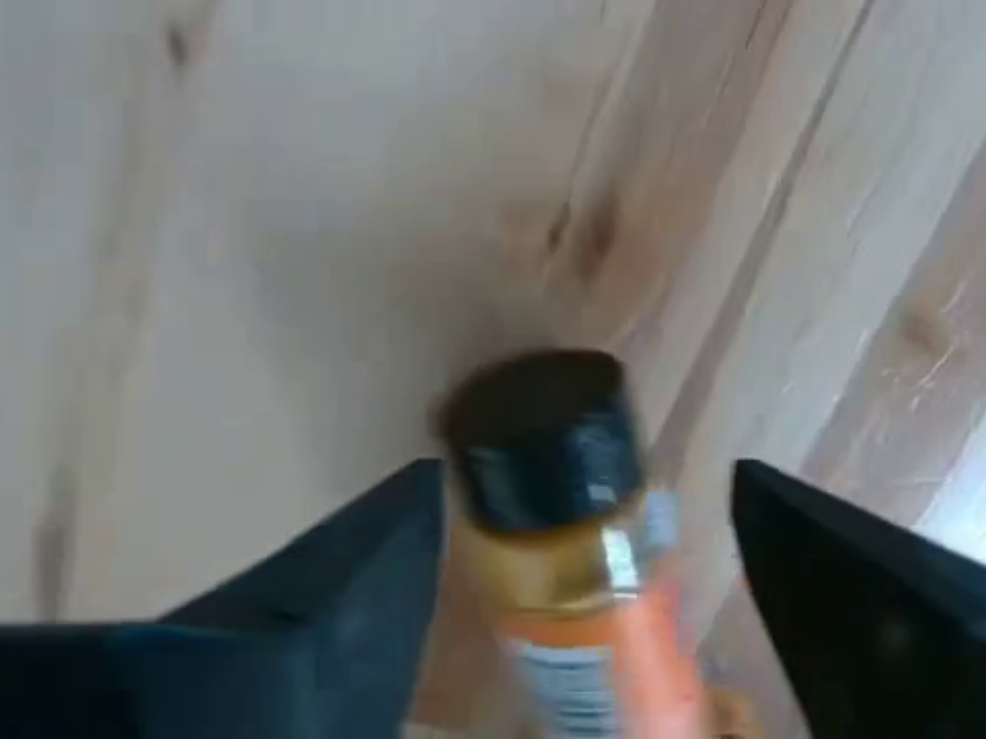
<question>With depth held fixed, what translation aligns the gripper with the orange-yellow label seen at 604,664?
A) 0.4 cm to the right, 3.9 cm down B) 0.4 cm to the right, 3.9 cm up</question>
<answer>A</answer>
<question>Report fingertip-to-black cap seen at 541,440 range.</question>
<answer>1.4 cm</answer>
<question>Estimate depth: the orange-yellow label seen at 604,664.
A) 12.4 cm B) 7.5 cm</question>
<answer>A</answer>
